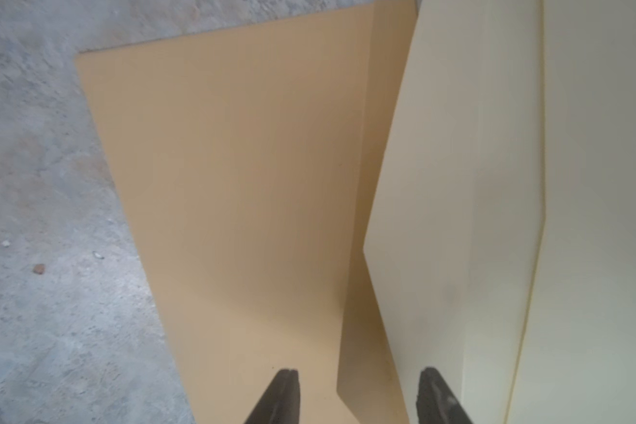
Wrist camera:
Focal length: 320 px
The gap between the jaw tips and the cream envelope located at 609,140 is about 13.0 centimeters.
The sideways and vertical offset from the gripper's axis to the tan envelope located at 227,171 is 4.6 centimeters to the left and 4.4 centimeters up.
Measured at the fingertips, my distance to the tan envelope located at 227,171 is 7.7 centimeters.
